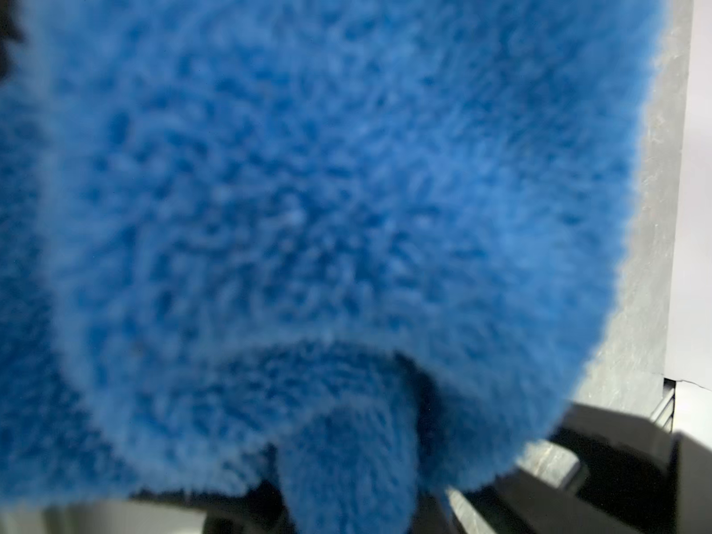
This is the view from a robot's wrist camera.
distance from the spot at 624,309 to the spot at 693,233 in cm? Roughly is fine. Digits only.

20

I need to know which is nearer the camera, the spot at 295,492 or the spot at 653,273.

spot at 295,492

Can you see whether the spot at 624,309 or the spot at 683,209 is farther from the camera?

spot at 683,209

Going by depth from the camera, is the spot at 655,427 the nearer one relative to the spot at 639,320? Write 1 for yes and 0 for no.

1

Depth reading at the spot at 693,233 in cm? Roughly is fine. Digits only.

41

